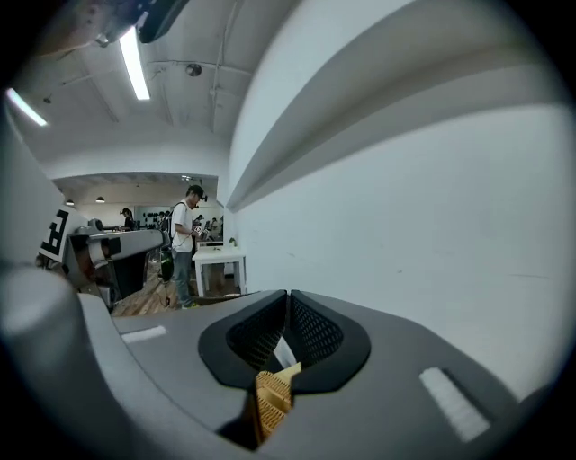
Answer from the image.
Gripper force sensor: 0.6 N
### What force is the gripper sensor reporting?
The gripper sensor is reporting 0.6 N.

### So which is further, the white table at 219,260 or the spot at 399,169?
white table at 219,260

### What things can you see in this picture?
There is a gripper with black fingers, a gold-coloured item between them, a person in a white shirt, a white table, a white wall and ceiling lights.

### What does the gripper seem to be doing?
It seems to be holding or closing around a small object, though the wider task isn't clear.

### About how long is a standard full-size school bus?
A full-size school bus is roughly 11 to 14 metres long.

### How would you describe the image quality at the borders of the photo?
The borders are dark and the view is curved, as with a wide fisheye lens.

